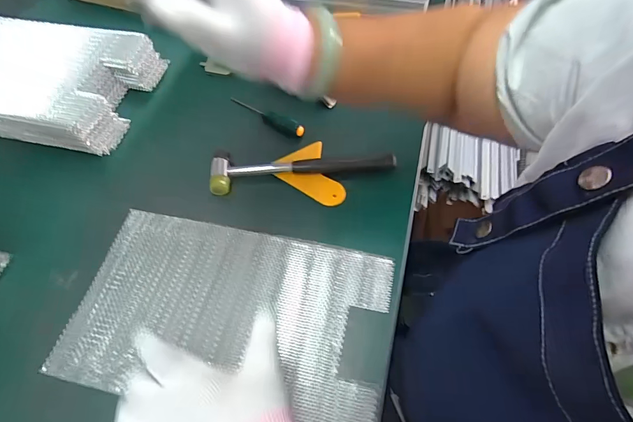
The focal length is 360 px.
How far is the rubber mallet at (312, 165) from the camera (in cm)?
46.8
